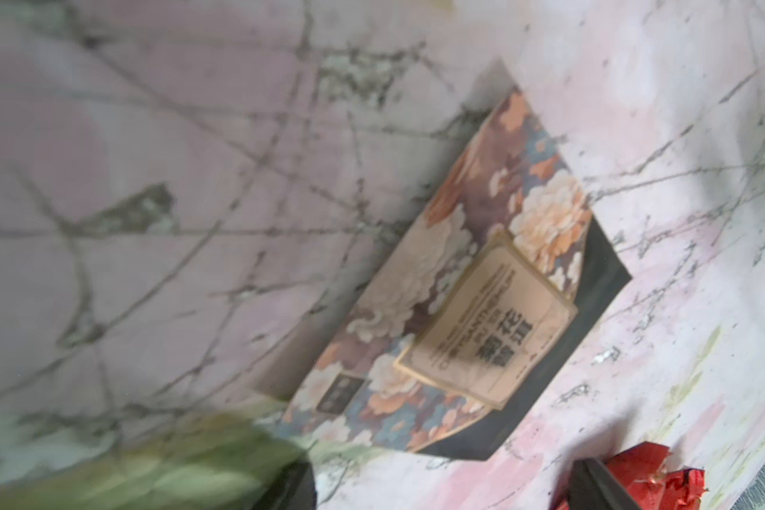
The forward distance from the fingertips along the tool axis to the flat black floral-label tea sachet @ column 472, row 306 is 2 cm.
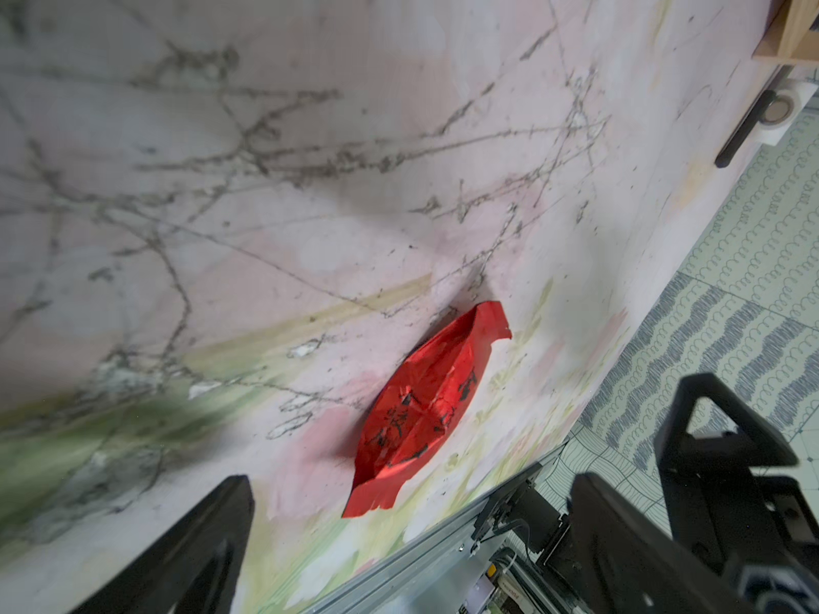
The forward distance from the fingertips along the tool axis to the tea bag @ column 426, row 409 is 4 cm.
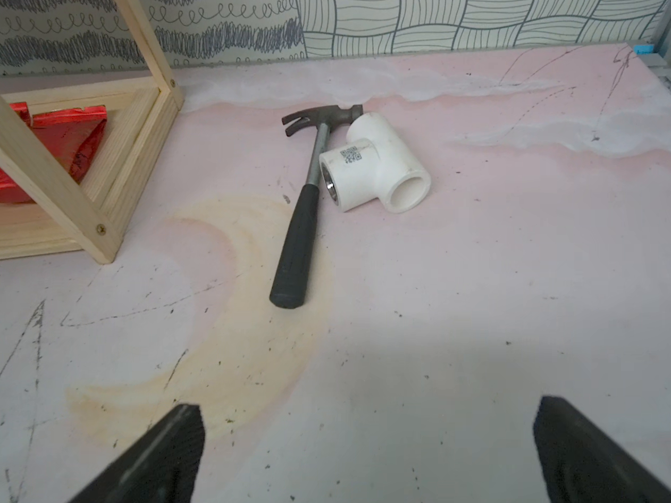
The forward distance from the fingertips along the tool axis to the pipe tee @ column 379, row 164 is 15 cm.
